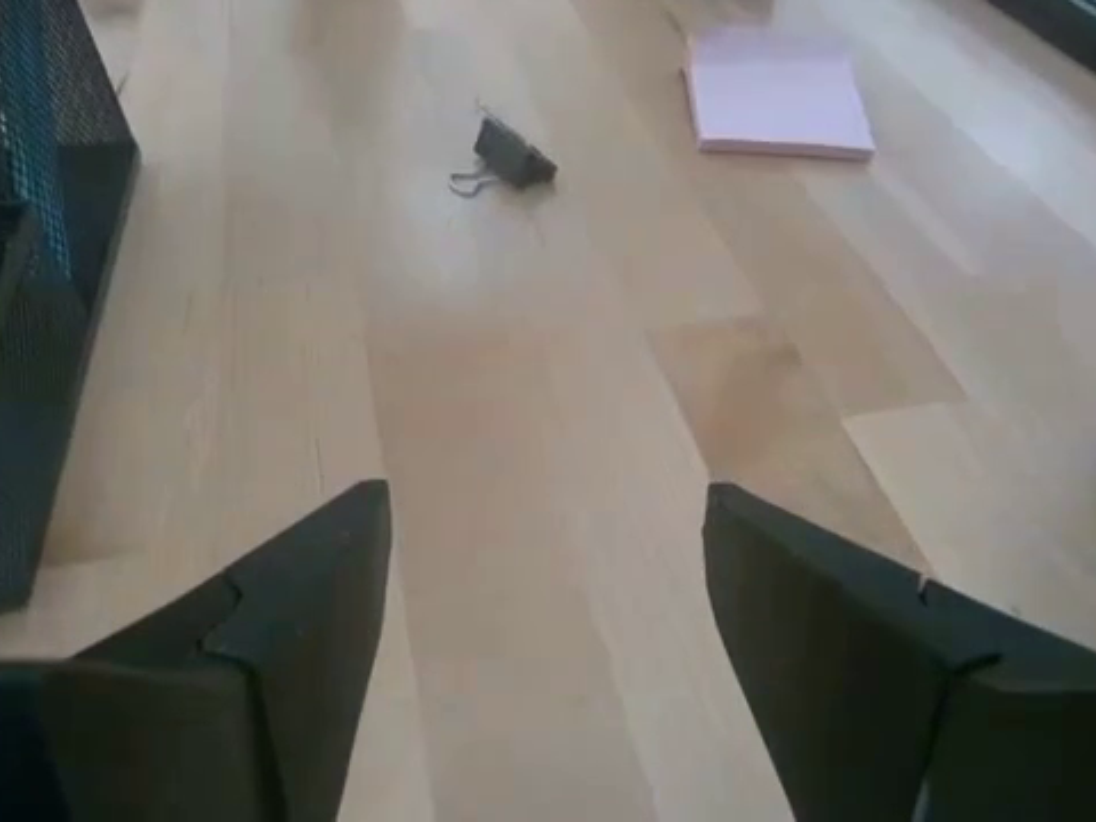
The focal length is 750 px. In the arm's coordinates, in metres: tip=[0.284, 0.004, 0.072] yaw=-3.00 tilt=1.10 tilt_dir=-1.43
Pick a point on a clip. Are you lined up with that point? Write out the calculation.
Clip: at (512, 156)
Where the gripper would land if lowered straight down: (525, 731)
Offset right in the picture: about 0.003 m
Offset up in the picture: about 0.218 m
Picture right, in the arm's axes = (cos(yaw), sin(yaw)) = (cos(-3.00), sin(-3.00)) = (-0.990, -0.141)
Picture up, in the arm's axes = (-sin(yaw), cos(yaw)) = (0.141, -0.990)
Move = offset right * picture right + offset up * picture up = 0.003 * (-0.990, -0.141) + 0.218 * (0.141, -0.990) = (0.028, -0.216) m
Goal = tip + move = (0.284, 0.004) + (0.028, -0.216) = (0.312, -0.212) m
Distance to move = sqrt(0.028^2 + (-0.216)^2) = 0.218 m
Lined up (within 0.02 m)? 0.218 >= 0.02, so no
